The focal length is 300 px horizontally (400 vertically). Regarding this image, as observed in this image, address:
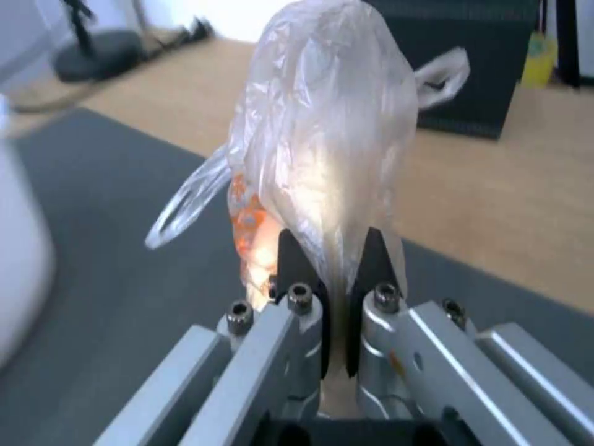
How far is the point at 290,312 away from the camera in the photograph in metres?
0.08

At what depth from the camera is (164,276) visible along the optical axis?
24.2 centimetres

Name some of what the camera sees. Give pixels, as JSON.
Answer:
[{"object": "small clear bag", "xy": [322, 136]}]

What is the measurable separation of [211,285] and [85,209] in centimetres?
16.6

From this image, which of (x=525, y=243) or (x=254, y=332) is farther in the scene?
(x=525, y=243)

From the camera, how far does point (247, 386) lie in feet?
0.21

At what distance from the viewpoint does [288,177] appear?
0.396 feet

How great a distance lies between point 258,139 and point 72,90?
52.2cm

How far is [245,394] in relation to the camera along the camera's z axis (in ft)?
0.20

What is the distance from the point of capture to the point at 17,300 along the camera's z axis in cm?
21.5

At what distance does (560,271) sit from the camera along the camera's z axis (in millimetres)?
211

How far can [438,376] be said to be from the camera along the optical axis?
7.1 centimetres

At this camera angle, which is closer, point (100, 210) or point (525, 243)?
point (525, 243)

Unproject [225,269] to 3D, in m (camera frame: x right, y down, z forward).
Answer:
(-0.056, 0.026, 0.240)

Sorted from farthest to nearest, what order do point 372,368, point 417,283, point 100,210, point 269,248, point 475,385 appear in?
1. point 100,210
2. point 417,283
3. point 269,248
4. point 372,368
5. point 475,385

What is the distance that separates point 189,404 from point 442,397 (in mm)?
58

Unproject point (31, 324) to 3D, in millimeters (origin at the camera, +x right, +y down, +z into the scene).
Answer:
(-196, 54, 227)

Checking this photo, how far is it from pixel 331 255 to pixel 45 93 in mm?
595
